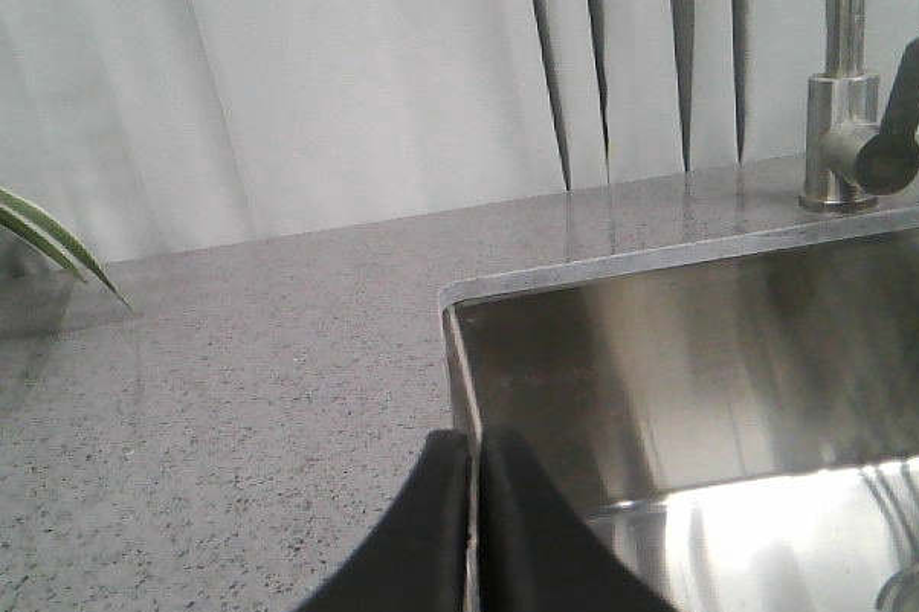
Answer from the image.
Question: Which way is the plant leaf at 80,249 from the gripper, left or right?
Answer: Left

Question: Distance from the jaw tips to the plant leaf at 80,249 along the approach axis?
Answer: About 14.4 in

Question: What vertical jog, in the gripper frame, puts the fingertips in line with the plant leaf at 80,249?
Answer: Down by 3.1 in

